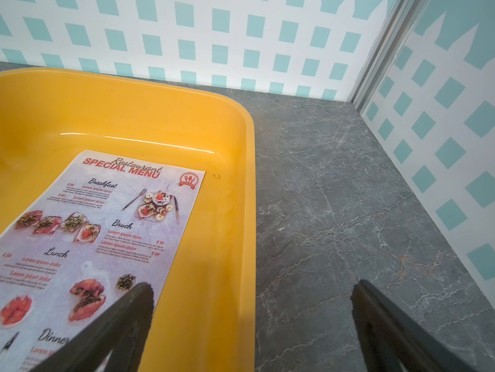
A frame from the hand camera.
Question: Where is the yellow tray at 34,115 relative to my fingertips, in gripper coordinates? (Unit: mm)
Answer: 236 millimetres to the left, 46 millimetres up, 165 millimetres forward

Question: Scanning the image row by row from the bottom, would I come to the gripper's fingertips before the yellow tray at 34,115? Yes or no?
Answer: yes

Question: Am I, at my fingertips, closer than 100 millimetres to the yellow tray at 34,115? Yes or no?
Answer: no

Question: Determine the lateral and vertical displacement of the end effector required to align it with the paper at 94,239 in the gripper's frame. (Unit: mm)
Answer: 135 millimetres to the left, 33 millimetres down

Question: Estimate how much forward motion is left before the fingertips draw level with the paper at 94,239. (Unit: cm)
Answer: around 7.4 centimetres

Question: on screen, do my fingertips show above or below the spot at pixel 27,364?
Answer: above

